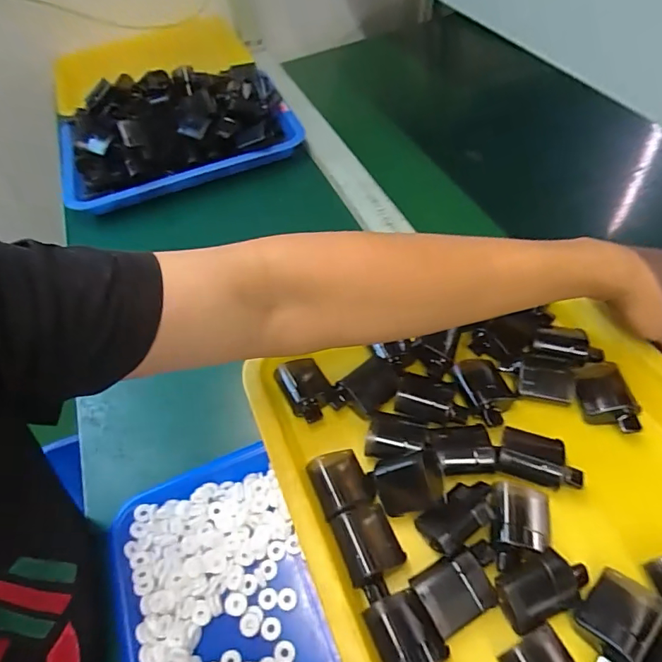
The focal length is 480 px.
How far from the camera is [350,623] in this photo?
0.270 metres

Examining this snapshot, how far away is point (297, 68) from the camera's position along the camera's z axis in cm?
98.1

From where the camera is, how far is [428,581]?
0.965 feet

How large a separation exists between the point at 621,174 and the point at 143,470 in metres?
0.639

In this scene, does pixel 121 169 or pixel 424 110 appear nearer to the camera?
pixel 121 169

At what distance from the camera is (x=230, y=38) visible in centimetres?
92.1

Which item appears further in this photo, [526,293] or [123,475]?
[123,475]

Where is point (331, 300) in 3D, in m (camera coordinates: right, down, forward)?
(0.000, -0.019, 0.297)

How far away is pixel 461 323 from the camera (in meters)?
0.338

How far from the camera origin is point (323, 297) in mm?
296

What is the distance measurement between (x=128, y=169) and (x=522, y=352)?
53.2 centimetres

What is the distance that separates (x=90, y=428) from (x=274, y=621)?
0.805ft

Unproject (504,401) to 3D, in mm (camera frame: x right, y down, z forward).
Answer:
(136, 55, 378)

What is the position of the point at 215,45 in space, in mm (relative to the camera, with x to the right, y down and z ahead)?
(-215, -532, 899)

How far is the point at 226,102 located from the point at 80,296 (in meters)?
0.516

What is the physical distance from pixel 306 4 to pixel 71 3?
479 millimetres

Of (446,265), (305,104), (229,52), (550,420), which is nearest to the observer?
(446,265)

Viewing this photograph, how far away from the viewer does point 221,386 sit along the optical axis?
49.1 centimetres

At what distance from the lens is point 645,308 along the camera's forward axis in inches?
13.32

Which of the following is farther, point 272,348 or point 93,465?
point 93,465

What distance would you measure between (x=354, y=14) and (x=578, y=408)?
3.327ft

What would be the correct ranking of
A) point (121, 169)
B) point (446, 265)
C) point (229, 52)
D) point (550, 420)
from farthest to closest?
point (229, 52) > point (121, 169) > point (550, 420) > point (446, 265)

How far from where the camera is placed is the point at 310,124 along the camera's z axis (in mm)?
738
